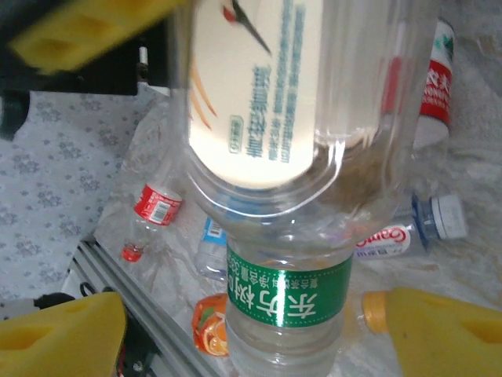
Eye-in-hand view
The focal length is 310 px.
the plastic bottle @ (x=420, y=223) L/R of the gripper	right
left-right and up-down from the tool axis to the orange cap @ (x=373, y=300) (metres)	right by 0.092, then down by 0.103
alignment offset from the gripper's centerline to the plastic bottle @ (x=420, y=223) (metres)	right by 0.123, then down by 0.046
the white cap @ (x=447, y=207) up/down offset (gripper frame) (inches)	down by 1.3
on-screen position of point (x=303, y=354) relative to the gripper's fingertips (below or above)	below
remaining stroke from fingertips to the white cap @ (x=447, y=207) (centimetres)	12.1
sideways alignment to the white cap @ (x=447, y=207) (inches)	right by 5.5
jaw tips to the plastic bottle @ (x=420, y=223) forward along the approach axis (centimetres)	12.1
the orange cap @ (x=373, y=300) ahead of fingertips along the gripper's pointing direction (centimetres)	10.3
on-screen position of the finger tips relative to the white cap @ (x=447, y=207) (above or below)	below
